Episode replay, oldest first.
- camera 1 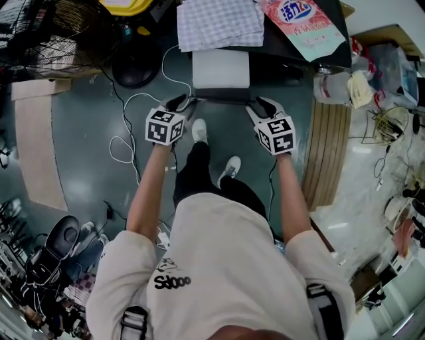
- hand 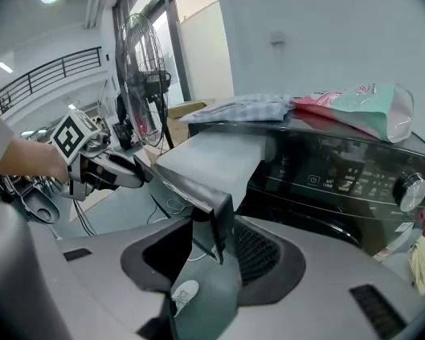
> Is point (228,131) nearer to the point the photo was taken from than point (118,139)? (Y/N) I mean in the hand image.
Y
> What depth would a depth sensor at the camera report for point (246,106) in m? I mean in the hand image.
0.20 m
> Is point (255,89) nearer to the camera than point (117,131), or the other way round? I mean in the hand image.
point (255,89)
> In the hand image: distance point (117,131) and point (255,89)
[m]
3.93 m
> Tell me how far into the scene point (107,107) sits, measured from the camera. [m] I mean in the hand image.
3.03 m
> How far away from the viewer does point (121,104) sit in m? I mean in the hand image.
2.12 m
